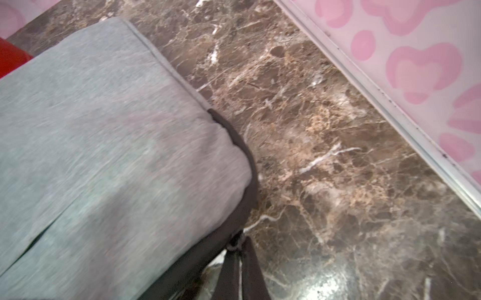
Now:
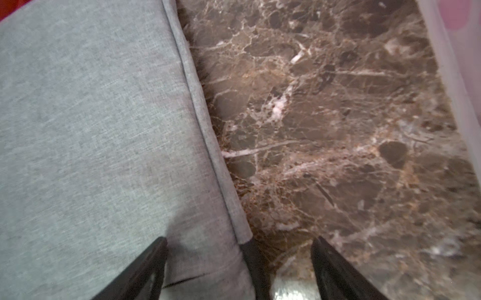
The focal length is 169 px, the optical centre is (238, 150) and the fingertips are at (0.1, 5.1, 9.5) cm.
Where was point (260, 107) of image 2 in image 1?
[203, 61]
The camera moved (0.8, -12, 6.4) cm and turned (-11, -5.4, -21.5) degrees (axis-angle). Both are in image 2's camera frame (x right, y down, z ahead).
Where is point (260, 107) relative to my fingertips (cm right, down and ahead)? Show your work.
In image 1: (203, 61)
Lens distortion: small
Without the rotation = (203, 61) rotated by (11, 5.4, 21.5) degrees = (261, 11)
Shift in y = 11 − 107 = -96 px
Pixels from centre = 11 − 150 = -139 px
Depth = (focal length × move down − pixels from centre × move ahead) / shift = (169 × (-12) − (-139) × 6.4) / (-96) = (-2028 − (-889.6)) / (-96) = -1138.4 / (-96) = 11.9 cm
Right of the camera = (x − centre x) × depth / focal length = (260 − 238) × 11.9 / 169 = 1.5 cm
Down from the camera = (y − centre y) × depth / focal length = (107 − 150) × 11.9 / 169 = -3.0 cm
Offset = (right, down, depth) − fingertips = (1.5, -3.0, 11.9) − (0.1, 5.1, 9.5) = (1.4, -8.1, 2.4) cm
Between the fingers? no
